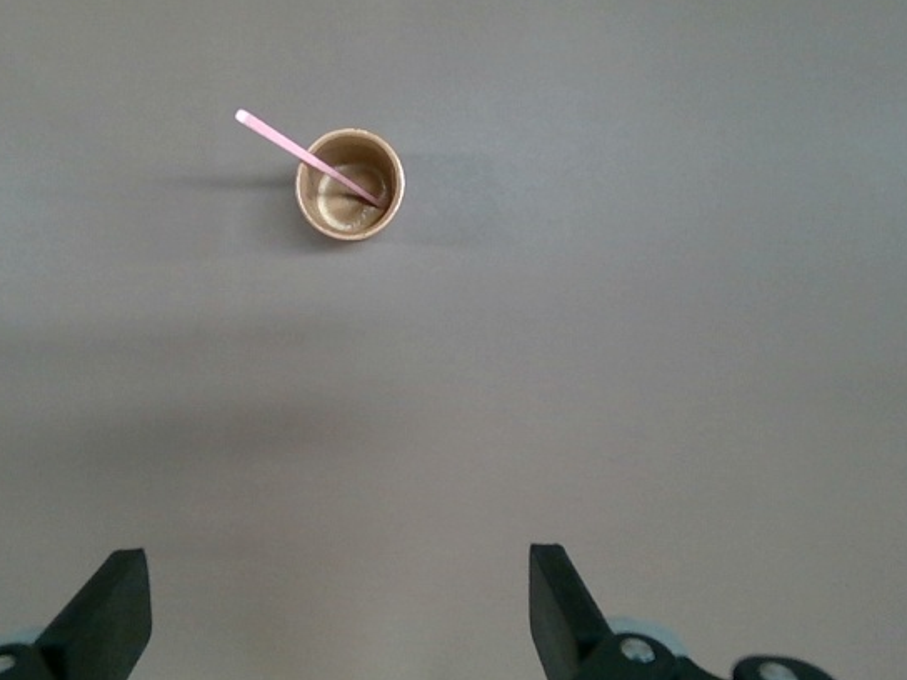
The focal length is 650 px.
how far forward must the claw go to be level with the orange-brown cup
Give it in centimetres. Return JSON.
Answer:
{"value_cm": 38.1}
